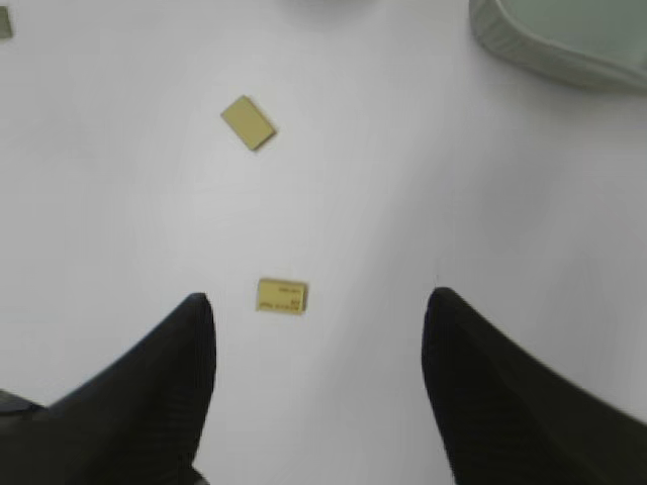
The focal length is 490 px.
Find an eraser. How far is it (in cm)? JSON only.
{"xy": [282, 295], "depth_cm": 33.7}
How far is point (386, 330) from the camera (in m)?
0.349
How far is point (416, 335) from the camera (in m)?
0.349
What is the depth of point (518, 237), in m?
0.337
